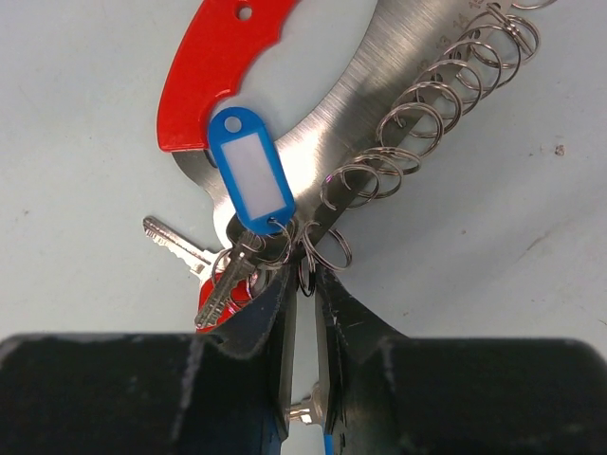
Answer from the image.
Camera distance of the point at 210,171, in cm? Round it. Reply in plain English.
Close to 15 centimeters.

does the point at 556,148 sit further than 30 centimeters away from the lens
no

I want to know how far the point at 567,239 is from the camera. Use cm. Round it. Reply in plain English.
Roughly 14 centimeters.

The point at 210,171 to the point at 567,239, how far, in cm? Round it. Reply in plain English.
It comes to 14 centimeters.

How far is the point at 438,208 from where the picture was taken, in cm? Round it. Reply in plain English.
14 centimeters or so.

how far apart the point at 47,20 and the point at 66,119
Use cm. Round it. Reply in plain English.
Looks like 4 centimeters.

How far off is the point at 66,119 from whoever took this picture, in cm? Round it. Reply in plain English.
I'd estimate 15 centimeters.

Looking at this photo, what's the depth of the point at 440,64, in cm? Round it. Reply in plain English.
Looks like 13 centimeters.

